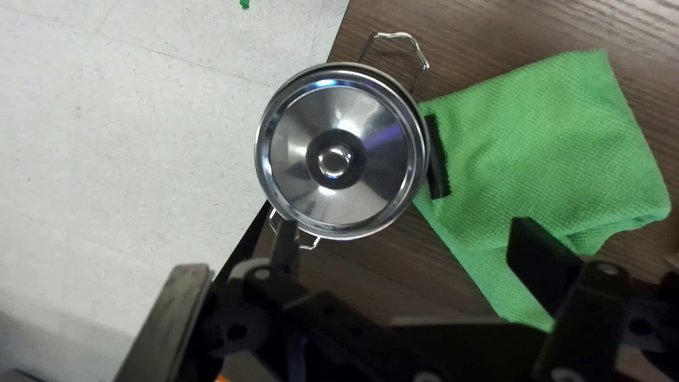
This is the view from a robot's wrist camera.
Q1. Point (178, 367) vs the lidded metal pot at (340, 149): is the first one farther from the camera?
Options: Yes | No
A1. No

Q2. Does point (309, 154) sit beyond the 31 cm mark from the camera?
Options: No | Yes
A2. No

Q3. What's the depth of point (66, 154) in this frame?
Options: 245 cm | 119 cm
A3. 119 cm

Q4. Quick one: depth of point (99, 146)?
Options: 117 cm | 65 cm
A4. 117 cm

Q5. Which one's further back, point (492, 303) or point (361, 177)?
Options: point (492, 303) | point (361, 177)
A5. point (492, 303)

Q6. Need depth of point (264, 142) from the camera.
Options: 40 cm | 22 cm
A6. 22 cm

Q7. If I drew a straight line from the lidded metal pot at (340, 149) to point (99, 146), how long would it be?
Options: 119 cm | 198 cm
A7. 119 cm

